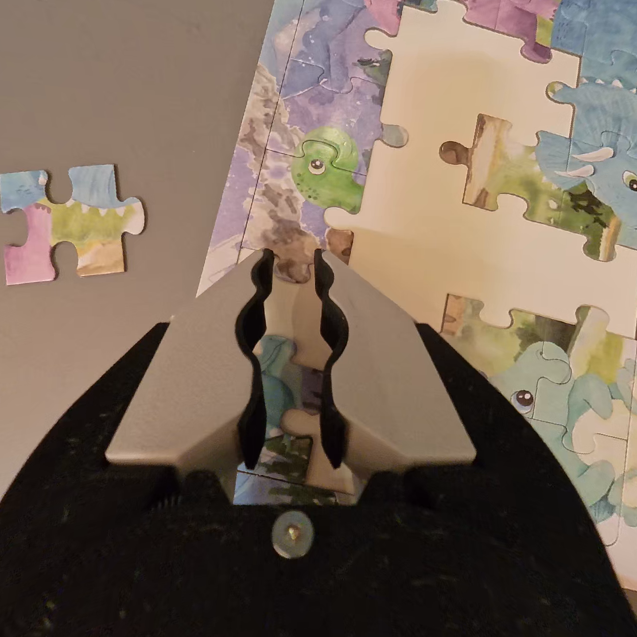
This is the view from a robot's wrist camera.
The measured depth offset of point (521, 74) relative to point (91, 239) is 32 mm.
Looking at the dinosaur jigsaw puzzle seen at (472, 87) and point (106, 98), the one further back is the dinosaur jigsaw puzzle seen at (472, 87).
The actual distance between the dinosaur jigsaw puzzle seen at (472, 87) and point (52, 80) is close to 192 mm.
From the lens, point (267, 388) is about 151 mm away.
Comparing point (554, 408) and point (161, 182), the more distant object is point (554, 408).
